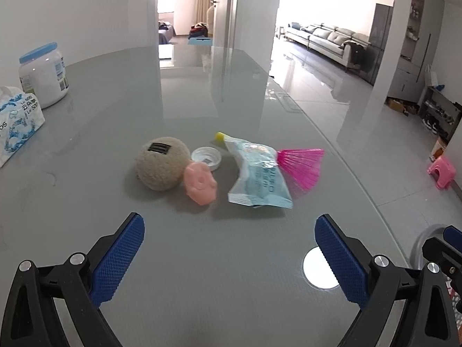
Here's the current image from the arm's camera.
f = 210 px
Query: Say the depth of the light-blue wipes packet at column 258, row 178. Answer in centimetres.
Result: 23.3 centimetres
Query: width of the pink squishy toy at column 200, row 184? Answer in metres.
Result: 0.037 metres
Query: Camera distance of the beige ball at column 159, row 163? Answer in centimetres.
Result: 23.0 centimetres
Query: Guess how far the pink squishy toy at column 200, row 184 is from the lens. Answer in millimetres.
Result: 226 millimetres
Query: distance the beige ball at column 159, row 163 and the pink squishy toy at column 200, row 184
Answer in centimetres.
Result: 5.3 centimetres
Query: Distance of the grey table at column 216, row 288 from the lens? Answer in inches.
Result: 6.6 inches
